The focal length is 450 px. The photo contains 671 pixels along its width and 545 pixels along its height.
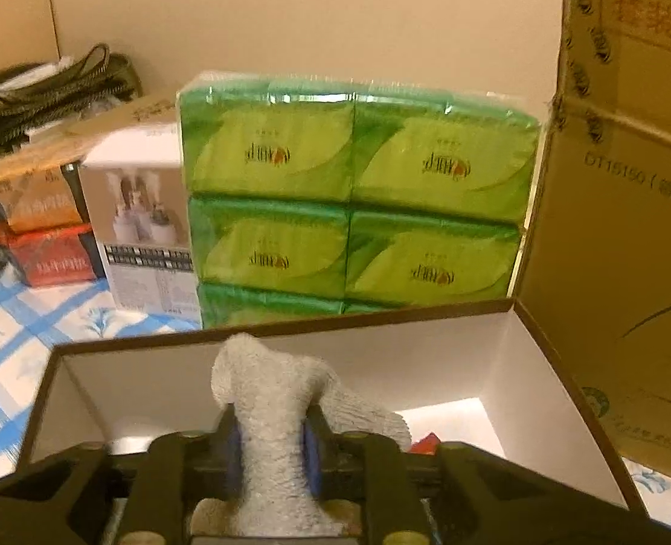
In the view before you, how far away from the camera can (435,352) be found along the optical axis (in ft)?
1.111

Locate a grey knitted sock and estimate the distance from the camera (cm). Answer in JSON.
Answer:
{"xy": [272, 400], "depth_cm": 12.9}

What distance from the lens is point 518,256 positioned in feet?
1.074

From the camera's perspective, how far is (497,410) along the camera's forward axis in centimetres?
35.8

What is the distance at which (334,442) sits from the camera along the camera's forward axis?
0.347 feet

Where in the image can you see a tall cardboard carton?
(661, 224)

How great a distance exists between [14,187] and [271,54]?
2.299 feet

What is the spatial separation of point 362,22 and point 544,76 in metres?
0.371

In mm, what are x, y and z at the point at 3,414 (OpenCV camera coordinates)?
(-320, 136, 336)

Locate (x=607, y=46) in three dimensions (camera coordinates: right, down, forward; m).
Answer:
(0.164, -0.134, 0.205)

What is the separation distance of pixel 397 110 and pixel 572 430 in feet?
0.799

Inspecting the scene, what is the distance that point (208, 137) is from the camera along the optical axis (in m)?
0.320

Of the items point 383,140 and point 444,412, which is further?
point 444,412

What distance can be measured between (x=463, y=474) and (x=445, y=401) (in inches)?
12.40

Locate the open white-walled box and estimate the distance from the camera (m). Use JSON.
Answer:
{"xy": [444, 356], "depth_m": 0.343}

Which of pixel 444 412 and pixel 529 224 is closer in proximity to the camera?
pixel 529 224

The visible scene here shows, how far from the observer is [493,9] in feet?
2.225

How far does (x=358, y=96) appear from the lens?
29.9cm

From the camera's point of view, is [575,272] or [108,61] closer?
[575,272]

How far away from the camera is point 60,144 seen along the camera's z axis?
47.7 cm
